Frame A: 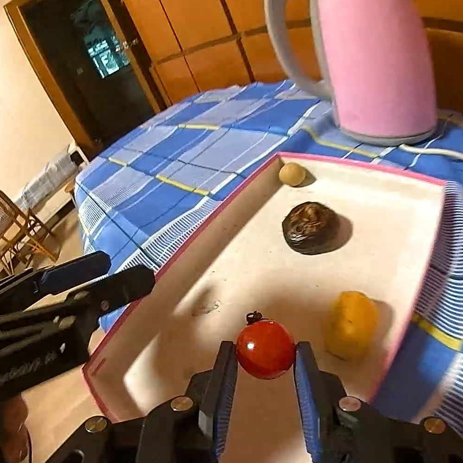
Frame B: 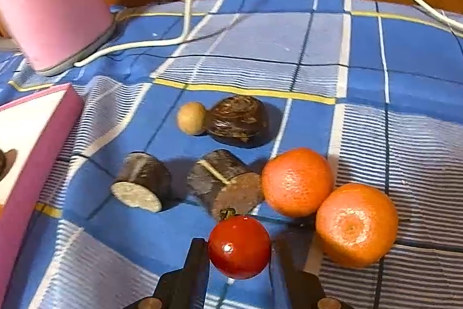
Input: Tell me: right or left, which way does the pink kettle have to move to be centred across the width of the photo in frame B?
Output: right
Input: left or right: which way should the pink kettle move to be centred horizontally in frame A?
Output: left
